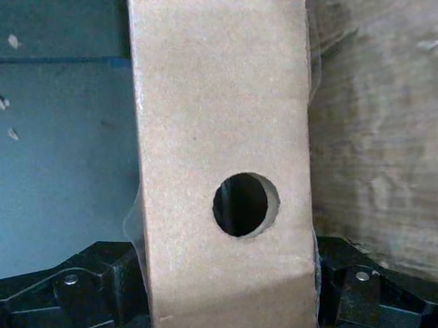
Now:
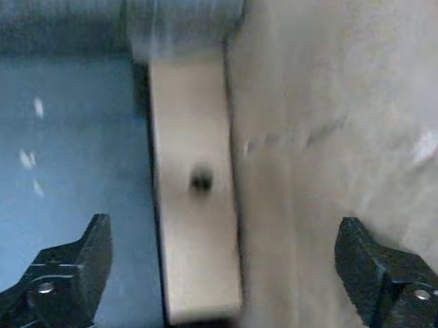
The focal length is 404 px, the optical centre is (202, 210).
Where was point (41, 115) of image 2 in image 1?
[15, 51]
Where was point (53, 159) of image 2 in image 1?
[29, 102]
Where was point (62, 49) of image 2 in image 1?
out of view
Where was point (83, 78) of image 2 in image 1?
[62, 10]
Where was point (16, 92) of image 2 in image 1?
out of view
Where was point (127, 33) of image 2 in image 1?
out of view
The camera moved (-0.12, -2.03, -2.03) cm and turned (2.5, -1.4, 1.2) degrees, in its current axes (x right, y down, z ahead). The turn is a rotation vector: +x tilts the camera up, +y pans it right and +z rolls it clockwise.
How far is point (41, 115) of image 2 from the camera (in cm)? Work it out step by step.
Same point in image 1: (15, 51)
Lens distortion: small
With the camera's turn undone = (15, 51) rotated by (-2.5, 1.4, -1.2) degrees = (27, 76)
Parallax in y = 76 − 115 = -39 px
Pixels from centre = 76 − 210 = -134 px
Depth = (focal length × move down − pixels from centre × move ahead) / parallax = (404 × (-2.03) − (-134) × (-2.03)) / (-39) = (-820.12 − 272.02) / (-39) = -1092.14 / (-39) = 28.0 cm
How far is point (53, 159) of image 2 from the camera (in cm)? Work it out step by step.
Same point in image 1: (29, 102)
Lens distortion: small
With the camera's turn undone = (29, 102) rotated by (-2.5, 1.4, -1.2) degrees = (40, 125)
Parallax in y = 125 − 159 = -34 px
Pixels from centre = 125 − 210 = -85 px
Depth = (focal length × move down − pixels from centre × move ahead) / parallax = (404 × (-2.03) − (-85) × (-2.03)) / (-34) = (-820.12 − 172.55) / (-34) = -992.67 / (-34) = 29.2 cm
